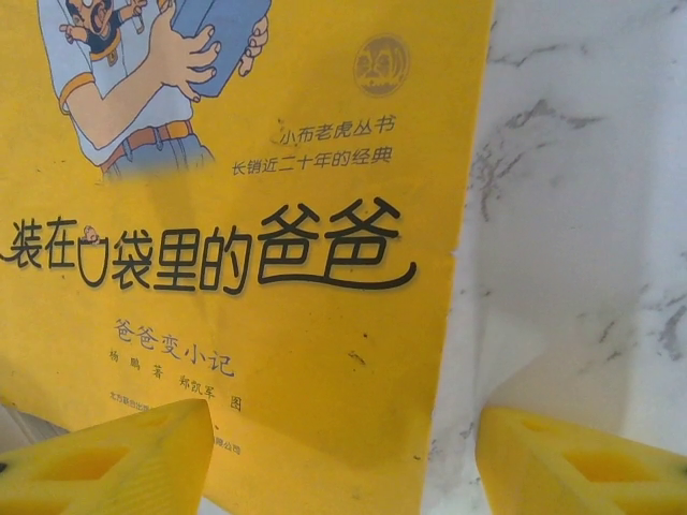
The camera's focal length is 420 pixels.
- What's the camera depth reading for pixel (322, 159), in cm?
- 8.7 cm
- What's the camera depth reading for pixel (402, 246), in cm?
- 8.2 cm
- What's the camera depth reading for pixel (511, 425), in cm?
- 7.8 cm
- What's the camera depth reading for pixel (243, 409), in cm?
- 10.5 cm
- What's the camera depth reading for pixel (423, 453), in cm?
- 8.6 cm
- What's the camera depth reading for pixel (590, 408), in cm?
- 8.4 cm
